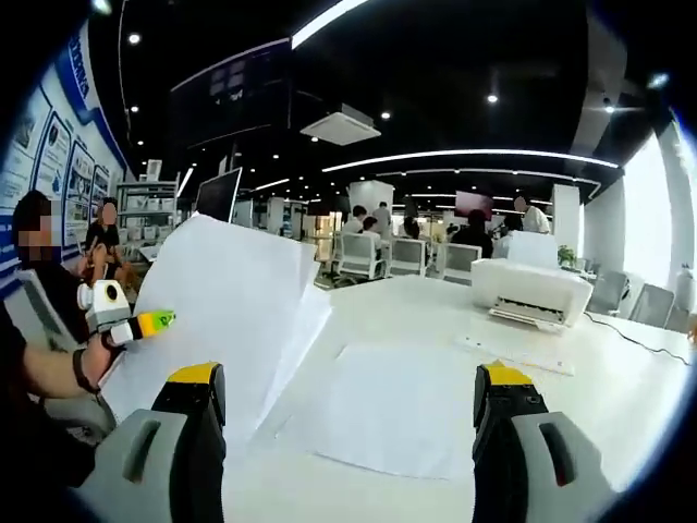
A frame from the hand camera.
what is distance between the spot at (523, 293) and the spot at (246, 366)
Give it in centimetres. A rough figure will do. Answer: 73
does the spot at (381, 272) sit closer to the lens than the spot at (466, 276) does
True or false? Answer: false
Report the depth value at the spot at (301, 233). Give it in centimetres. A rough figure will do. Answer: 495
Estimate the distance from the camera to the spot at (523, 293). Give it in centimetres. A rough figure will do. Answer: 55
What's the extra depth of the spot at (523, 298) beyond the spot at (246, 366) in centimetres? A rough figure will do. Answer: 37
Please report the distance between the lens and the spot at (318, 391). Give it in centimetres. A rough figure will do. Answer: 27
Roughly how far is the spot at (301, 233) from the spot at (318, 391) in the actual scene in centimetres? A rough figure will do. Answer: 487
